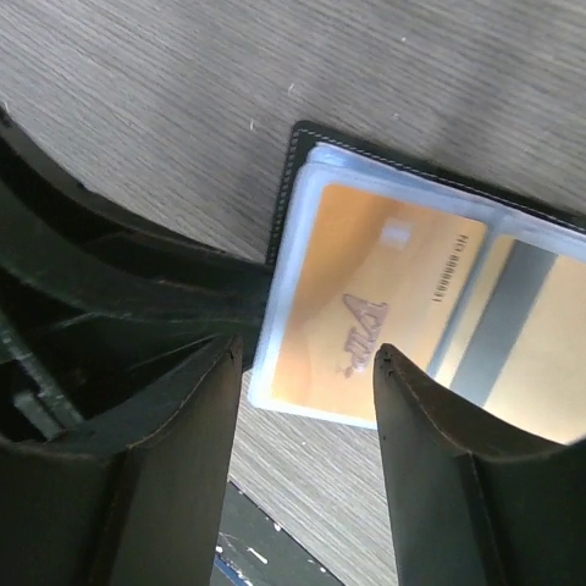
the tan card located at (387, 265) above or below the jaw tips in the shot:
Above.
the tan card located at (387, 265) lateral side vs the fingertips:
Right.
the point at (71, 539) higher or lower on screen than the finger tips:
Lower.
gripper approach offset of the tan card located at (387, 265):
2.6 cm.
